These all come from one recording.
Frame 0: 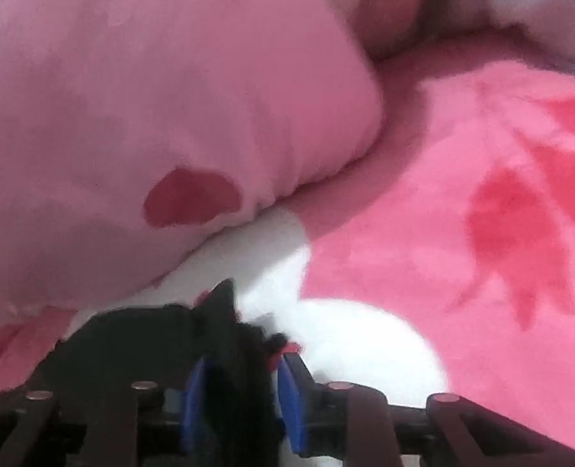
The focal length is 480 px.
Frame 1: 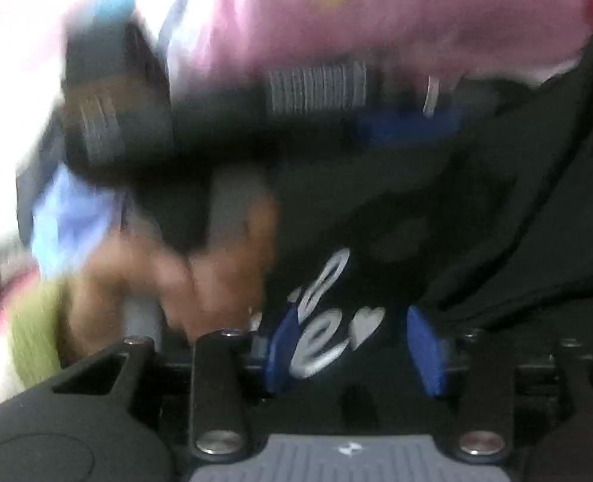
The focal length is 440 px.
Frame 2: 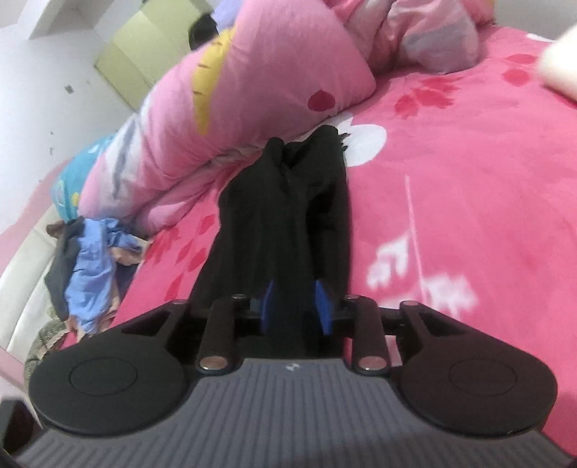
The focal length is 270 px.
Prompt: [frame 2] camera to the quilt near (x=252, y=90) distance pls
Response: 362 mm

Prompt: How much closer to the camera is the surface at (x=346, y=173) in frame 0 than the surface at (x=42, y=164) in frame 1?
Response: 343 mm

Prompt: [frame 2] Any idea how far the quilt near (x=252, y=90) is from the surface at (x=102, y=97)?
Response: 2164 mm

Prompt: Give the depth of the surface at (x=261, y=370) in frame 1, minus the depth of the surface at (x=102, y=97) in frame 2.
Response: -1532 mm

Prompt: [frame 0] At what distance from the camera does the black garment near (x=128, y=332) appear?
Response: 192 mm

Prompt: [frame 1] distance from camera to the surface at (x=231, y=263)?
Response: 192 mm

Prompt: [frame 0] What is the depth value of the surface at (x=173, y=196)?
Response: 201 mm

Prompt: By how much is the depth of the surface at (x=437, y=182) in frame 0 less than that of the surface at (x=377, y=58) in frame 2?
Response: 197 mm

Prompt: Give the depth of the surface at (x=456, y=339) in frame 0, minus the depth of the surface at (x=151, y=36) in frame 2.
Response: -1351 mm

